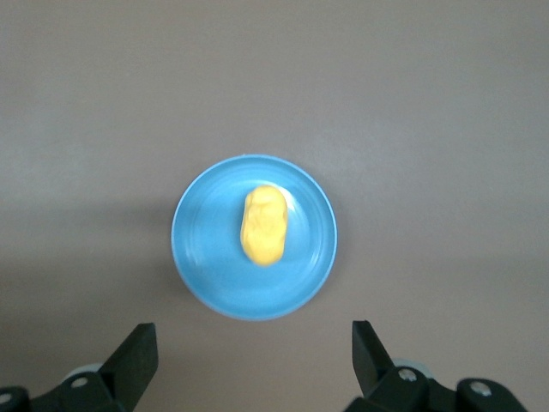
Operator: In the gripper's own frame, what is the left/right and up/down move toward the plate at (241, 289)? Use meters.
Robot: Go 0.031 m left and 0.073 m down.
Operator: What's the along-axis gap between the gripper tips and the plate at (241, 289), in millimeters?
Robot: Still 249 mm.
